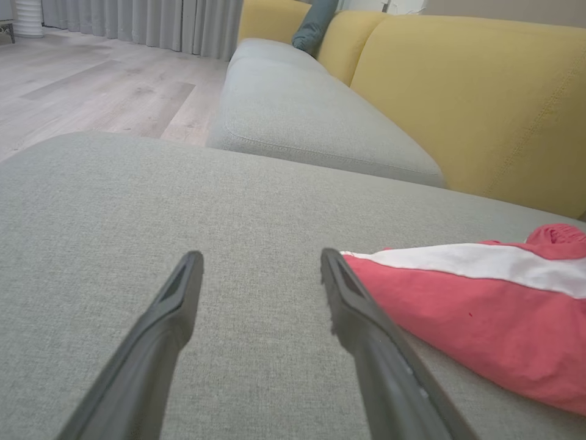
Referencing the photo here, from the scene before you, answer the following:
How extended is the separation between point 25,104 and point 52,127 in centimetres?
32.1

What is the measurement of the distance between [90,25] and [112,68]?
1.59m

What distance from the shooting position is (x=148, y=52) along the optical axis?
9.411 ft

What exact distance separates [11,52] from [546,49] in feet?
9.49

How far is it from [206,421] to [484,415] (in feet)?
0.58

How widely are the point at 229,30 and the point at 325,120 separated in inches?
125.82

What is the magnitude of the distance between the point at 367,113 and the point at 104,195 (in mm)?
808

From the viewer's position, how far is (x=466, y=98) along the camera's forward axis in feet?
2.57

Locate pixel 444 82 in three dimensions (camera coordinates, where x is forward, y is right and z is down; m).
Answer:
(0.876, 0.416, -0.380)

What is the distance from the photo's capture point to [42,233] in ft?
0.71

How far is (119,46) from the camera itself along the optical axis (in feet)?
9.18

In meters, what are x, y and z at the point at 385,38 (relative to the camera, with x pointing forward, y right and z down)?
(1.302, 0.381, -0.756)

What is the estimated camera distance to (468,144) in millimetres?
746

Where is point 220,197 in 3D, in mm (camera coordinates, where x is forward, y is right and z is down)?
(313, -78, -24)

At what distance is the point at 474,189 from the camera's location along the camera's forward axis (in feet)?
2.37

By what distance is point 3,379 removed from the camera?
13.4 centimetres

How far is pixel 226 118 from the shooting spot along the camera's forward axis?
0.68 metres

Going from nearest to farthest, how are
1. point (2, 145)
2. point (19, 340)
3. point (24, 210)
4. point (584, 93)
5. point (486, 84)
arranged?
point (19, 340) → point (24, 210) → point (584, 93) → point (486, 84) → point (2, 145)

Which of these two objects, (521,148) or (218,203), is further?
(521,148)

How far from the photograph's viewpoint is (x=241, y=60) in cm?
138.8

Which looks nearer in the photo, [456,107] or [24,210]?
[24,210]

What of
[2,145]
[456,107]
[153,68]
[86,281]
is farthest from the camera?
[153,68]

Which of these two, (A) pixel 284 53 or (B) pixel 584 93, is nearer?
(B) pixel 584 93
